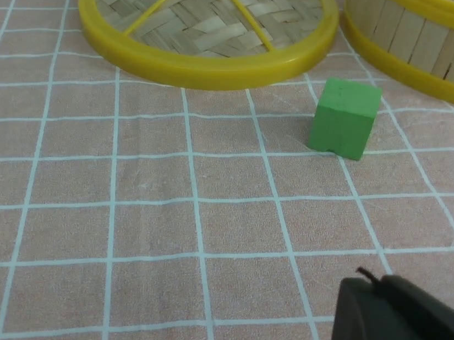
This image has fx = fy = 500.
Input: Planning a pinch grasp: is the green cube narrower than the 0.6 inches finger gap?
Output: No.
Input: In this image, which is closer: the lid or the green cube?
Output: The green cube.
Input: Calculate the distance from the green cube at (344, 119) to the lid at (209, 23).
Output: 5.4 inches.
